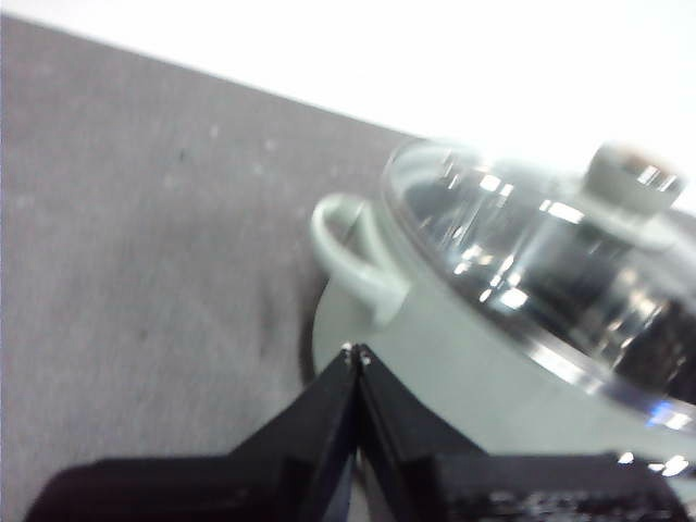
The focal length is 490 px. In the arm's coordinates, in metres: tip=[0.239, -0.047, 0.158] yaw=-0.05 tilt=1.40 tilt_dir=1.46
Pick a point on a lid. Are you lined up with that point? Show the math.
Lid: at (591, 303)
Where the gripper would land, going straight down: below the picture
Gap right in the picture ≈ 0.180 m
Gap up in the picture ≈ 0.168 m
Picture right, in the arm's axes = (cos(yaw), sin(yaw)) = (cos(-0.05), sin(-0.05)) = (0.999, -0.050)
Picture up, in the arm's axes = (-sin(yaw), cos(yaw)) = (0.050, 0.999)
Move = gap right * picture right + gap up * picture up = 0.180 * (0.999, -0.050) + 0.168 * (0.050, 0.999) = (0.188, 0.159) m
New position = tip + move = (0.239, -0.047) + (0.188, 0.159) = (0.427, 0.112) m
Length of the move = sqrt(0.188^2 + 0.159^2) = 0.246 m
Lined up (within 0.02 m)? 0.246 >= 0.02, so no
